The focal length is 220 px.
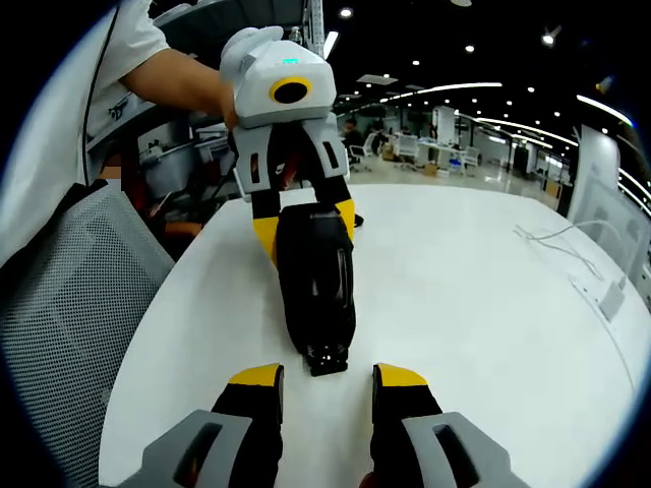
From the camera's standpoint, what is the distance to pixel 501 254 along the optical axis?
0.224 meters

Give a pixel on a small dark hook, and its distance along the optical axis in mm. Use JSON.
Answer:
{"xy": [327, 357], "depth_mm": 127}

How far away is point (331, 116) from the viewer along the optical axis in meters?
0.164

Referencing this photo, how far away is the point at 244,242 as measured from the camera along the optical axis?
0.293 metres

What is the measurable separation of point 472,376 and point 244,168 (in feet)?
0.770

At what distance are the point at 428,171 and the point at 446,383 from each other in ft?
14.169

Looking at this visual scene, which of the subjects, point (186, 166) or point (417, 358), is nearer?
point (417, 358)

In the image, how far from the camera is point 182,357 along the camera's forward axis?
0.428ft

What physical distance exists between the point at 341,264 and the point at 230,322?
11.2cm

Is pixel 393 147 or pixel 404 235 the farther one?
pixel 393 147

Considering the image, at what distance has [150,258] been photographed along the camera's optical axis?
0.224 m

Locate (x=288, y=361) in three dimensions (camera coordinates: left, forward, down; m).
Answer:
(0.028, 0.136, 0.072)

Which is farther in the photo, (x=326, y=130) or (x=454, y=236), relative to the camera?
(x=454, y=236)

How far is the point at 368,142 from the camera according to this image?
13.755ft

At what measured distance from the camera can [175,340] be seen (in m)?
0.145

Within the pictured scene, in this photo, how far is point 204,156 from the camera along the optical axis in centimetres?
100.3

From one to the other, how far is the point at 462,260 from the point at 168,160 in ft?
4.397

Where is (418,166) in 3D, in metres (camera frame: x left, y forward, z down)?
(-1.840, 3.843, -1.870)
